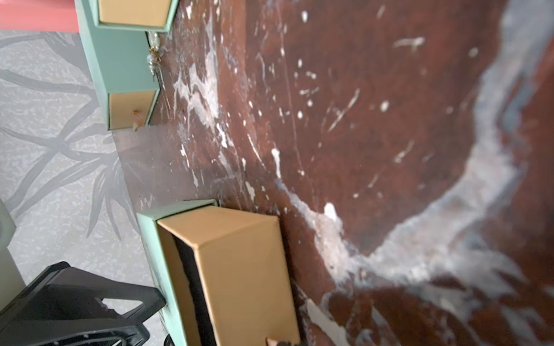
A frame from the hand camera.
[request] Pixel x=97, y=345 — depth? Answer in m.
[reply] 0.185 meters
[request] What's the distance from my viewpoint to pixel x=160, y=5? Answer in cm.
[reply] 14.7 centimeters
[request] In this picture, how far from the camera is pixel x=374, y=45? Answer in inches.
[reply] 2.4 inches
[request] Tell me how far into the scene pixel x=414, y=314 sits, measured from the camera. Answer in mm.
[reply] 64 millimeters
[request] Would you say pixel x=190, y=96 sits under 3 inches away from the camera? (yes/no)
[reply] no
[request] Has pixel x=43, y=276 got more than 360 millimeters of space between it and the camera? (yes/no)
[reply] no
